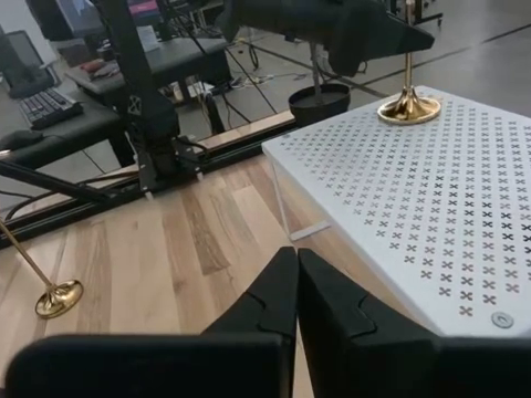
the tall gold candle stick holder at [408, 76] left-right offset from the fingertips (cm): 15.1 right
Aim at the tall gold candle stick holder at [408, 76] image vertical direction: up
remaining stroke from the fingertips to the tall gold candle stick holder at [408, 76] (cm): 32.7
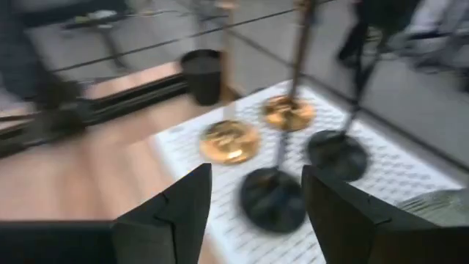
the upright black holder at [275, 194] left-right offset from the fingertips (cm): 2.6 right
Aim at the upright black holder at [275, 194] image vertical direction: down
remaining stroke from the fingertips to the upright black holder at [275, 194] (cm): 8.7
